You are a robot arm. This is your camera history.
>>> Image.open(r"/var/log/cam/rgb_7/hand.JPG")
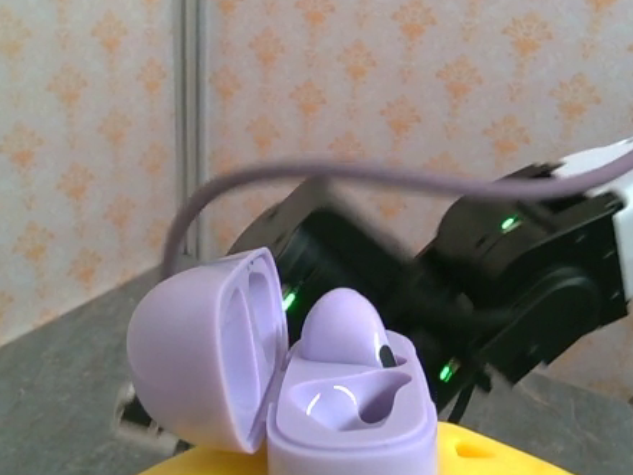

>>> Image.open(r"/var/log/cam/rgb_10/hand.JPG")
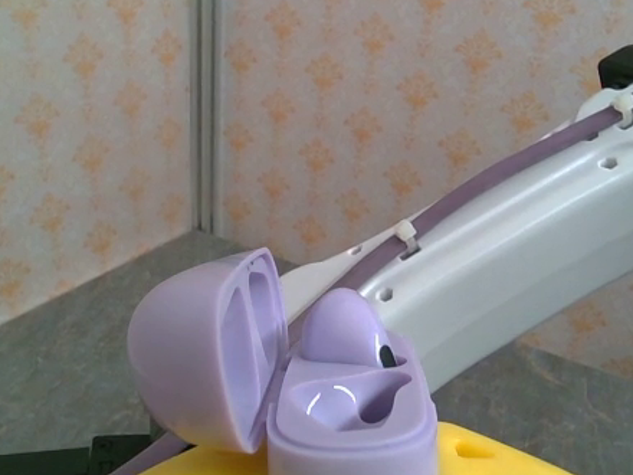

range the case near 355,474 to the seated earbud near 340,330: 27 mm
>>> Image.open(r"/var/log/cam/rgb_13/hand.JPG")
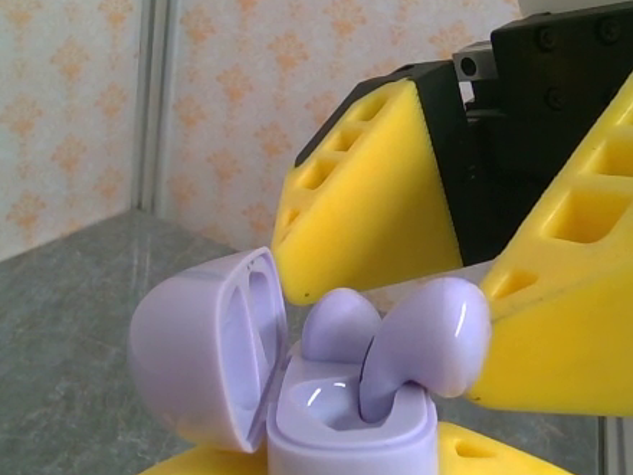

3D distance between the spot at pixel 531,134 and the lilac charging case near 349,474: 121 mm
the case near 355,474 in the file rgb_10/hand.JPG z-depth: 58 mm
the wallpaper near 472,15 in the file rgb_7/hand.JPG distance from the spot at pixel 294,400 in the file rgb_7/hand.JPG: 696 mm
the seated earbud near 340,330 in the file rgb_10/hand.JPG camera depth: 82 mm
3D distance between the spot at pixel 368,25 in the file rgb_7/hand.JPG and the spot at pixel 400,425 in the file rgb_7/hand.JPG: 738 mm
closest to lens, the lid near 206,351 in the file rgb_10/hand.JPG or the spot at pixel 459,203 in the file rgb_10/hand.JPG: the lid near 206,351 in the file rgb_10/hand.JPG
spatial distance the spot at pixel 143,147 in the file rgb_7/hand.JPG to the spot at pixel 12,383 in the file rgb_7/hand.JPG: 374 mm
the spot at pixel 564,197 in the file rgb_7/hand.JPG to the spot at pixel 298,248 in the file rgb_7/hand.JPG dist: 124 mm
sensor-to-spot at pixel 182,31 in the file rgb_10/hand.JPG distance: 836 mm
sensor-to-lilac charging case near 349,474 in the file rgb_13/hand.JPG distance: 59 mm
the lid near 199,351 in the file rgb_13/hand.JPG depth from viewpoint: 66 mm
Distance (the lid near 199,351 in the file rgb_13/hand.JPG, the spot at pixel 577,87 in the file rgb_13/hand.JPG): 114 mm
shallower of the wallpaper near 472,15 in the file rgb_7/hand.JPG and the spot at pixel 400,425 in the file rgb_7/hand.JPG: the spot at pixel 400,425 in the file rgb_7/hand.JPG
